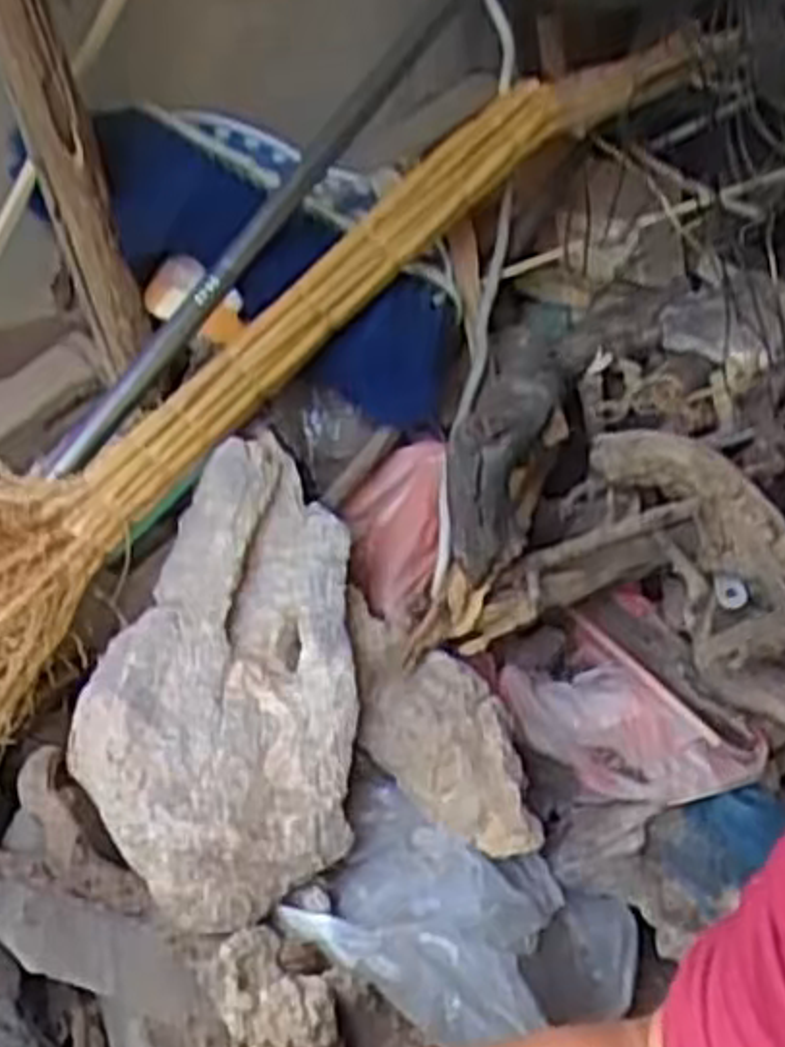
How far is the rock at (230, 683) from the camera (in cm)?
71.5
